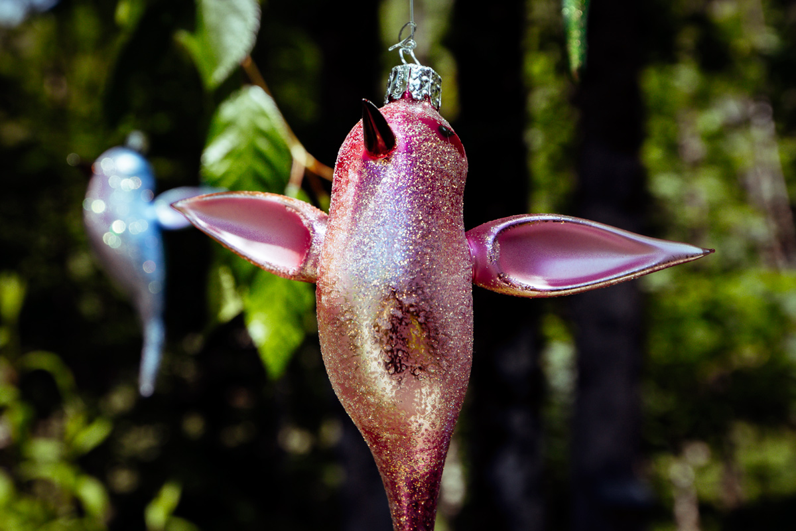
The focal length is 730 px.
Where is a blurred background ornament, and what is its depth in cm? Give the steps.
Location: (135, 238)
Edge pixels: (121, 147), (152, 391)
Apparent size = √((152 - 121)² + (391 - 147)²) = 246 px
Real size ≈ 9.3 cm
Depth = focal length · real size / apparent size = 730 · 9.3 / 246 = 27.6 cm
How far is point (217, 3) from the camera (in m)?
0.243
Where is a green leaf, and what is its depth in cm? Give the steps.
Location: (277, 318)
Edge pixels: (274, 378), (278, 277)
Apparent size = √((278 - 274)² + (378 - 277)²) = 101 px
Real size ≈ 3.4 cm
Depth = focal length · real size / apparent size = 730 · 3.4 / 101 = 24.6 cm
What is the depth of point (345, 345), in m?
0.169
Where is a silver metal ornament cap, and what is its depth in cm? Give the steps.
Location: (414, 83)
Edge pixels: (387, 80), (442, 87)
Apparent size = √((442 - 387)² + (87 - 80)²) = 55 px
Real size ≈ 1.4 cm
Depth = focal length · real size / apparent size = 730 · 1.4 / 55 = 18.6 cm
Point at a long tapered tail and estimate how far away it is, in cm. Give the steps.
Location: (151, 355)
Edge pixels: (144, 395), (156, 318)
Apparent size = √((156 - 144)² + (395 - 318)²) = 78 px
Real size ≈ 3.0 cm
Depth = focal length · real size / apparent size = 730 · 3.0 / 78 = 28.1 cm
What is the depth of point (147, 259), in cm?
27.3
